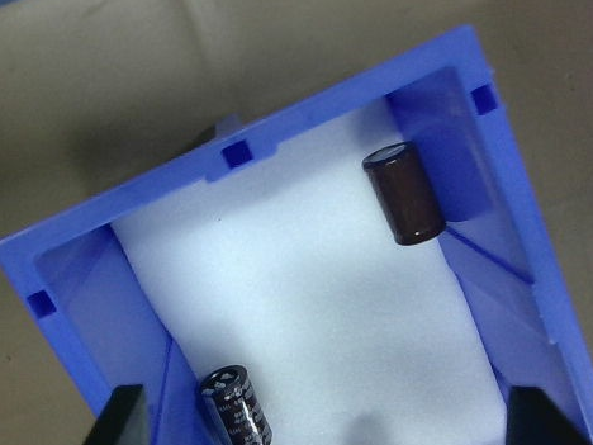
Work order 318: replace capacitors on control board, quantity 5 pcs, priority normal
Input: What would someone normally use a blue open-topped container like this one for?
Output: It is normally used for holding and sorting small items.
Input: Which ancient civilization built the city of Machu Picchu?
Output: The Inca
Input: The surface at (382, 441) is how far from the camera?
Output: 0.389 m
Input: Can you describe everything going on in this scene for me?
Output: A blue plastic bin with a white bottom sits at an angle on a brownish surface, viewed from above. Two dark cylindrical objects lie inside it, one near the upper right and one with pale printed markings near the lower left. Dark, blurry shapes show at the bottom left and bottom right edges of the photo.
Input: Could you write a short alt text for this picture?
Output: A blue plastic bin with a white bottom holds two small dark cylinders, seen from above.
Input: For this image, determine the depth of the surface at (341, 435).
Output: 0.383 m
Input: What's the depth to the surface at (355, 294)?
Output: 0.361 m
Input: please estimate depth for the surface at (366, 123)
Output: 0.338 m
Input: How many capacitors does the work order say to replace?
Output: 5 pcs
